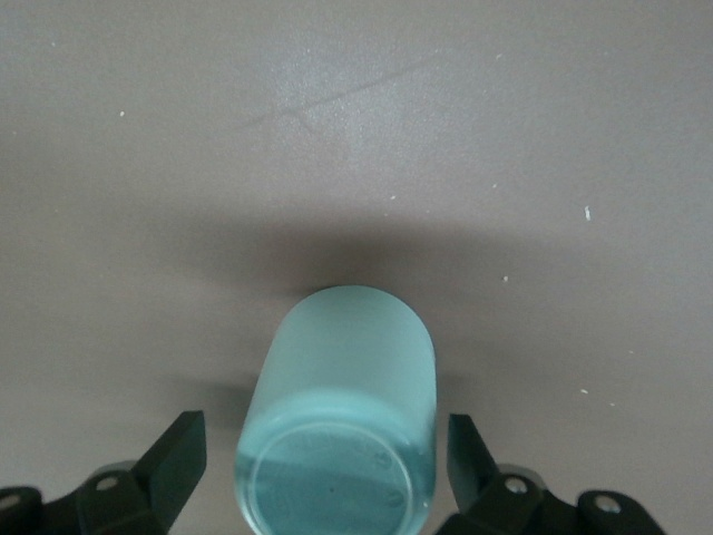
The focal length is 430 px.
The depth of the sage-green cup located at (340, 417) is 0.109 m.
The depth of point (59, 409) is 0.205 m.
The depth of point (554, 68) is 0.165 m.
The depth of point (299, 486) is 0.113 m.
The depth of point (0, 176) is 0.184 m.
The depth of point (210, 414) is 0.201 m.
